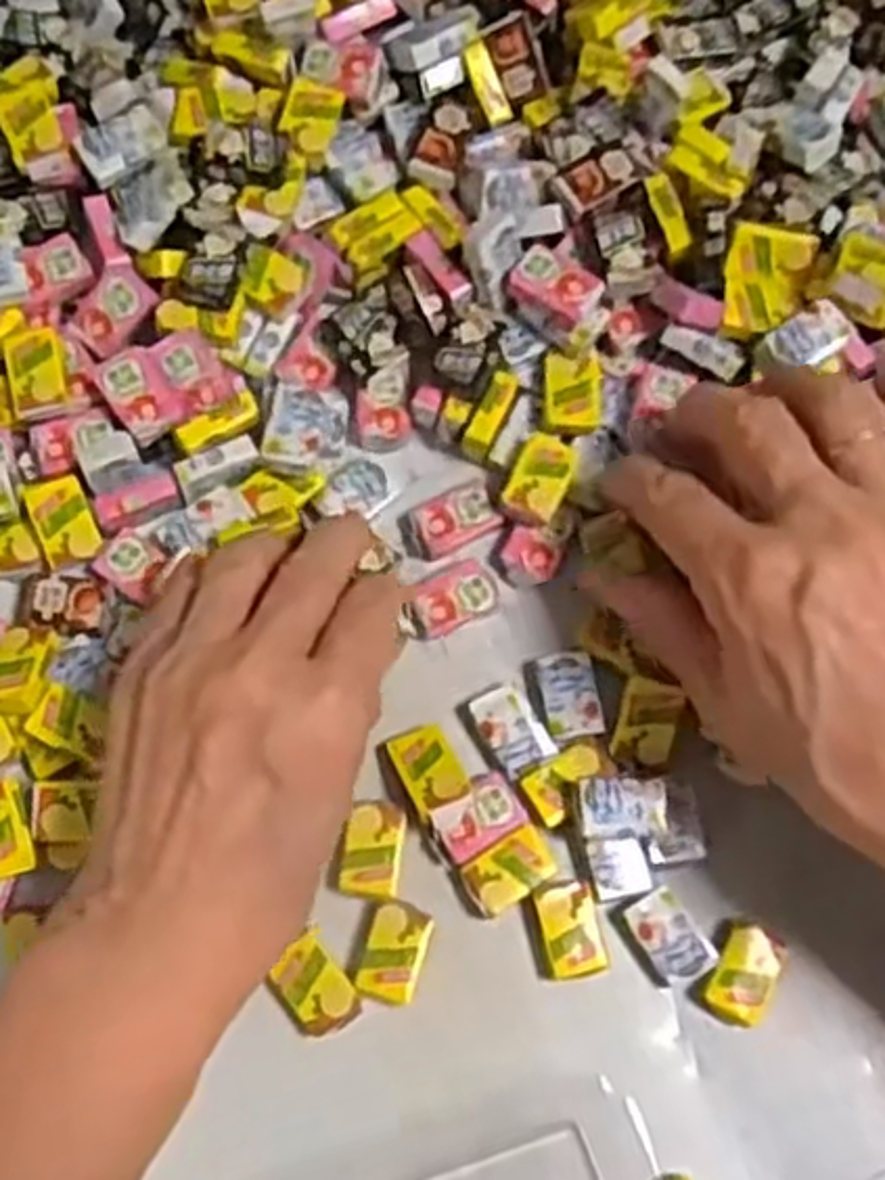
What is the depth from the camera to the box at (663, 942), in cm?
34.9
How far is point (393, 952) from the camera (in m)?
0.346
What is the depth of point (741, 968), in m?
0.345
